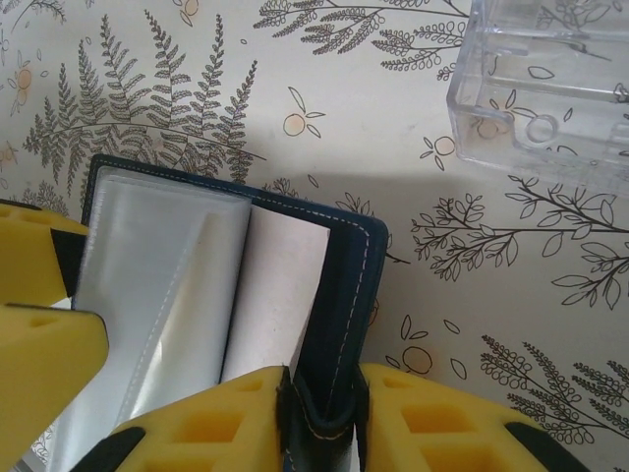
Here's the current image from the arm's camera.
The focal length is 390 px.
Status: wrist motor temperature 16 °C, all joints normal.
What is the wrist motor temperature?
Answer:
16 °C
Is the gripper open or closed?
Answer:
The gripper is nearly closed, with its fingertips pinching the edge of an item.
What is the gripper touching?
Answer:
The edge of a wallet-like holder
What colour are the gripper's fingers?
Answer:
The gripper's fingers are yellow with black parts.
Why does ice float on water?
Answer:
Ice floats because it is less dense than liquid water.
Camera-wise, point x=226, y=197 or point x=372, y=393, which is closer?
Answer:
point x=372, y=393
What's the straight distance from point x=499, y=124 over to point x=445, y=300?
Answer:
0.052 m
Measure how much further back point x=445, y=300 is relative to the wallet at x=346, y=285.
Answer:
0.021 m
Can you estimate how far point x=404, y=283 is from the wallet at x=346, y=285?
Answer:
0.033 m
